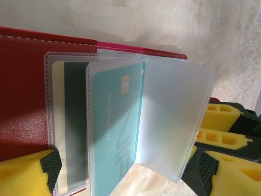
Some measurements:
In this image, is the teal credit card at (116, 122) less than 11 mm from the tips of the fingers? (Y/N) N.
